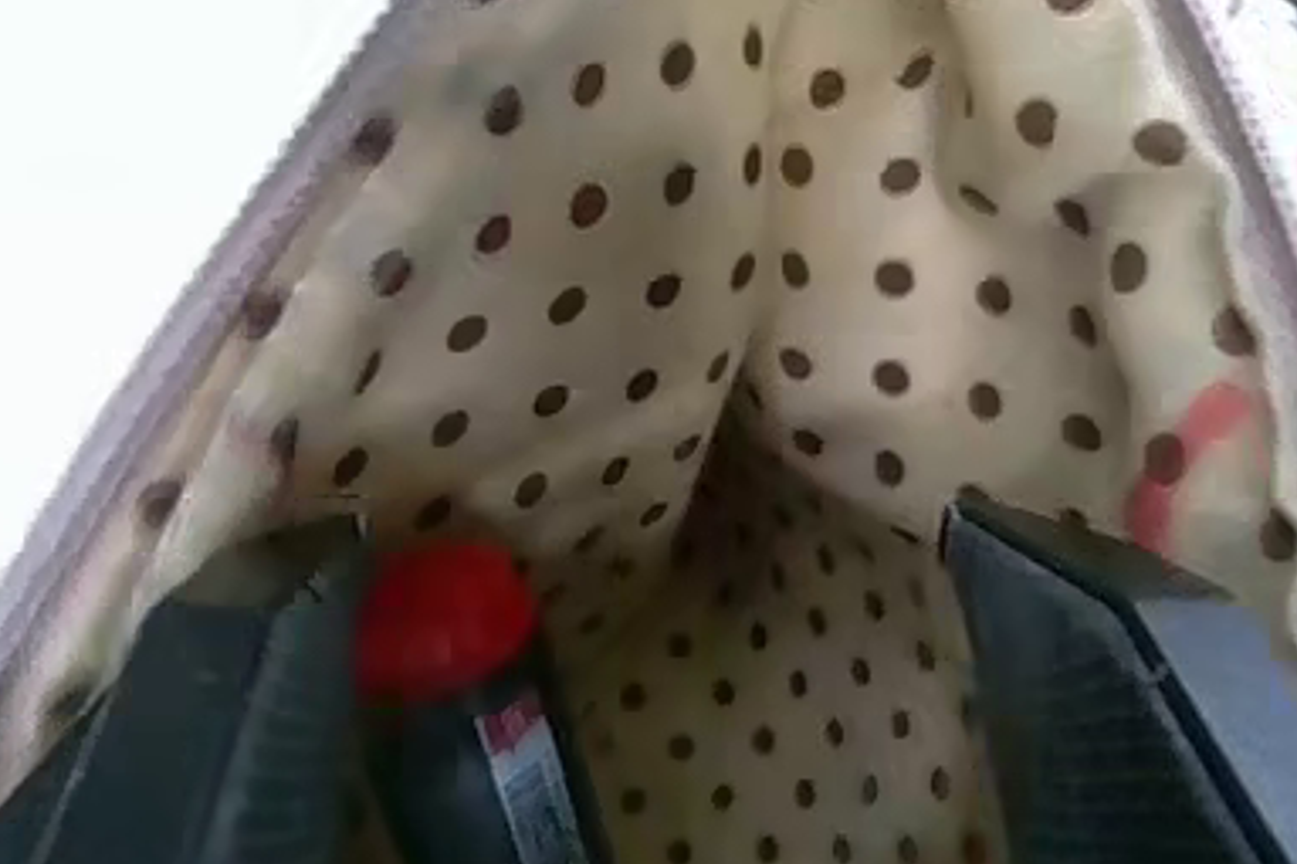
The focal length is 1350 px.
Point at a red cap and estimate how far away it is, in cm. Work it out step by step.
Position in the image: (452, 611)
Edges: (445, 543), (445, 696)
Apparent size = 696 - 543 = 153 px
Actual size ≈ 1.4 cm
Depth = focal length × actual size / apparent size = 1350 × 1.4 / 153 = 12.4 cm
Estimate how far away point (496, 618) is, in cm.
12.0
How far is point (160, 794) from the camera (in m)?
0.066
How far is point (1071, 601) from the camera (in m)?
0.084
